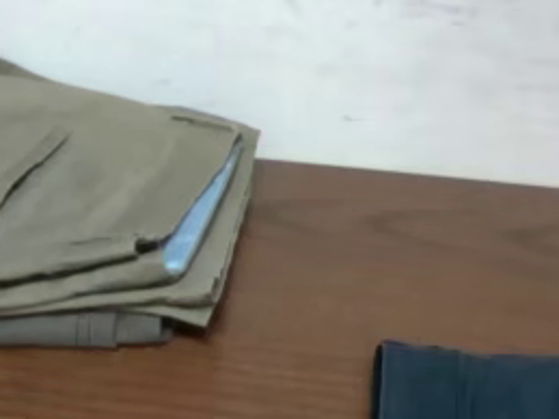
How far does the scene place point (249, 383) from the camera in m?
0.36

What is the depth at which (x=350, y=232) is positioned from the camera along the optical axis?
51.0 centimetres

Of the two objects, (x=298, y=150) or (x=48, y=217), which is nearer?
(x=48, y=217)

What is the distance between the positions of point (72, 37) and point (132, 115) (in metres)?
0.11

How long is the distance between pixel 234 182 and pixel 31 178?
12.8cm

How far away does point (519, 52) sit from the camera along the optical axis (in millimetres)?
556

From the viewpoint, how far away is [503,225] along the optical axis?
0.53 metres

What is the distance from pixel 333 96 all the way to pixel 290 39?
0.184 feet

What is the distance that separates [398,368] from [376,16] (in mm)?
303

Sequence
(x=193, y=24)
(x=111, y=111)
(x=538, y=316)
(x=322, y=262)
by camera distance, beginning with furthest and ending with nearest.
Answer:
1. (x=193, y=24)
2. (x=111, y=111)
3. (x=322, y=262)
4. (x=538, y=316)

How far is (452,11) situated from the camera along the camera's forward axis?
1.796 ft

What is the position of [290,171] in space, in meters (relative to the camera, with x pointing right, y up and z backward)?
(0.011, 0.030, -0.595)

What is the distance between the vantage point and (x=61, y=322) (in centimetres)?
36.7

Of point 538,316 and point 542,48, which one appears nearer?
point 538,316

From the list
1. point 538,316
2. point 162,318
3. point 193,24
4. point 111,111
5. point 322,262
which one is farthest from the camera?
point 193,24

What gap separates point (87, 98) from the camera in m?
0.53

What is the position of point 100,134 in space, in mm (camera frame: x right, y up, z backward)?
(-119, 49, -496)

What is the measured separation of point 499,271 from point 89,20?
36.6 cm

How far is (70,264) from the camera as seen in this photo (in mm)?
362

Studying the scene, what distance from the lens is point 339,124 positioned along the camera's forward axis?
0.59 metres

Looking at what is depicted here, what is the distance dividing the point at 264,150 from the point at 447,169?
159mm

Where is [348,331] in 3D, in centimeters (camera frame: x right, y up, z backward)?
(4.1, -7.1, -40.2)

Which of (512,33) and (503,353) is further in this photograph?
(512,33)
